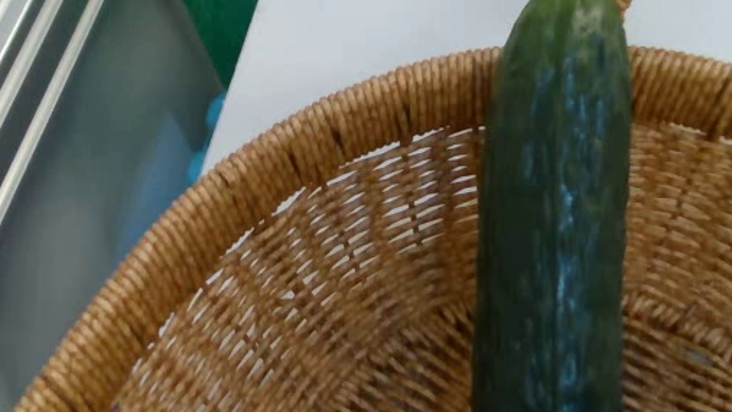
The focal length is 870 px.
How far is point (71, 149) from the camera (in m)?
0.607
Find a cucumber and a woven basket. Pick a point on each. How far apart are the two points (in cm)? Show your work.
Cucumber: at (553, 301), depth ≈ 21.4 cm
Woven basket: at (231, 388), depth ≈ 27.3 cm
Offset across the image ≈ 9.6 cm
Depth offset = 27.3 − 21.4 = 5.9 cm
Straight-line distance = √(offset across the image² + depth offset²) = √(9.6² + 5.9²) = 11.3 cm
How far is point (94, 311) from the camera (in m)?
0.231
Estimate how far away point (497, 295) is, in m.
0.223
